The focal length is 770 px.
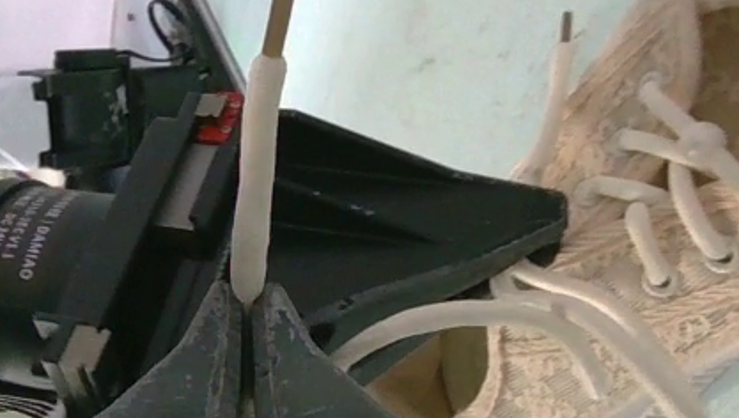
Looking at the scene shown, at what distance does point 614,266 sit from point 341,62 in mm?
257

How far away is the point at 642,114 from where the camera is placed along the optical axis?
0.677ft

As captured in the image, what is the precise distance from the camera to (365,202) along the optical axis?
0.634 ft

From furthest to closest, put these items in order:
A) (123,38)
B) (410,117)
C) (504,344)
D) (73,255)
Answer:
1. (123,38)
2. (410,117)
3. (504,344)
4. (73,255)

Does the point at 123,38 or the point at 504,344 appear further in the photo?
the point at 123,38

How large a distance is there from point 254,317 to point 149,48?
0.68 meters

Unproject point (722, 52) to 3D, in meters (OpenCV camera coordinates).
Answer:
(0.084, -0.038, 0.199)

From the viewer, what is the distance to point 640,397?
0.704ft

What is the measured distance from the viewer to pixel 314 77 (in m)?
0.47

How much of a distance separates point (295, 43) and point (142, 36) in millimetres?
347

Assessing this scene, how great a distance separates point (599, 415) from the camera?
8.77 inches

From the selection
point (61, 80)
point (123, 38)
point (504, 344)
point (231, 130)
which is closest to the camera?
point (231, 130)

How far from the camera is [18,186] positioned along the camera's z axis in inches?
7.21

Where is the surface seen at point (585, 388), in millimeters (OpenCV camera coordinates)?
(58, 49, 220)

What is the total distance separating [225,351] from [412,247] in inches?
3.53

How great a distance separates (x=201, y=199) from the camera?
0.560 ft

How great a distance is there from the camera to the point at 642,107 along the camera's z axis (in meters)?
0.21

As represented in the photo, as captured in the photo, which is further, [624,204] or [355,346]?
[624,204]

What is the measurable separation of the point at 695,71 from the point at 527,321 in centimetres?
7.3

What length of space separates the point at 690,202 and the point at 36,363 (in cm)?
15.9

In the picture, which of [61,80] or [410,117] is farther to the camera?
[61,80]

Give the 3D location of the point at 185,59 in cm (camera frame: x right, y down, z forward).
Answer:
(-15.1, -12.2, 60.6)

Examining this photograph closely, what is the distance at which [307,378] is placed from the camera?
0.09 m
